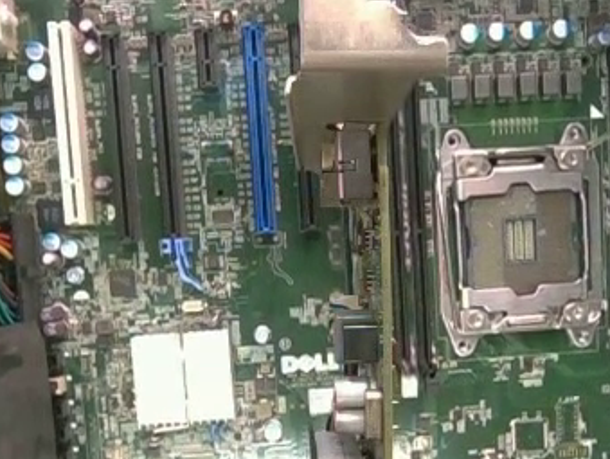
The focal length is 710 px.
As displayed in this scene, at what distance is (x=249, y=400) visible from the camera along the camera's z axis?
32.1 cm

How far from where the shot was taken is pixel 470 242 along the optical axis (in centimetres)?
32.4

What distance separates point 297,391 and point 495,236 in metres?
0.115

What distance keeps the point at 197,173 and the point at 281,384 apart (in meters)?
0.103

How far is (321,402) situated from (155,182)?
0.125 metres

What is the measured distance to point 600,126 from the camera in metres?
0.329

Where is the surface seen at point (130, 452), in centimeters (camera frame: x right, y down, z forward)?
(-8.1, 10.3, 31.9)

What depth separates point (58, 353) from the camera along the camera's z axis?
0.319 metres

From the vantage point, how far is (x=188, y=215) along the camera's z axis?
0.323 m

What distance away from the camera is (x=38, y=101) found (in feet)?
1.051

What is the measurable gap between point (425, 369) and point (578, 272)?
3.29 inches

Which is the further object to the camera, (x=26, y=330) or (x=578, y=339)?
(x=578, y=339)

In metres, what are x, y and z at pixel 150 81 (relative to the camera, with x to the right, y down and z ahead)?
(-0.069, -0.065, 0.326)

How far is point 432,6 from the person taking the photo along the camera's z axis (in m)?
0.330

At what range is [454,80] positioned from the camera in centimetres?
32.5

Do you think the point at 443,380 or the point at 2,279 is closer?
the point at 2,279

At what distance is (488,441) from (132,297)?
0.586ft

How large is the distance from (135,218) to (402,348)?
0.440 ft

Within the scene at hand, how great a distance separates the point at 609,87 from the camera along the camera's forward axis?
0.330 metres

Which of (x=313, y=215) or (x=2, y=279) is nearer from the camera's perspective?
(x=2, y=279)

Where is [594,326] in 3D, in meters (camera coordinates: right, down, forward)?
(0.135, 0.045, 0.325)
